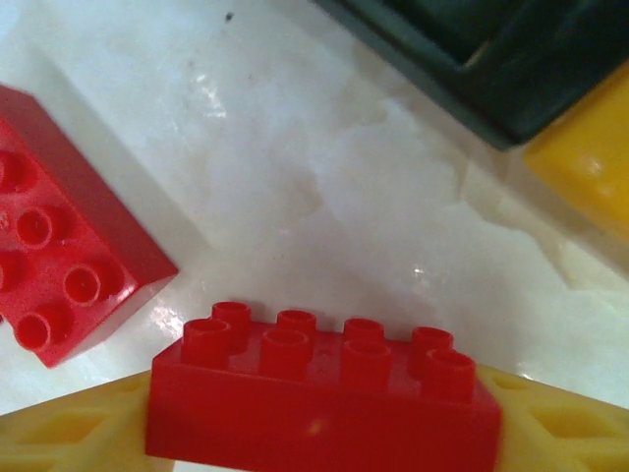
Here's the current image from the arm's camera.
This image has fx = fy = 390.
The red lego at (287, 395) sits 2.6 cm from the gripper's fingertips.
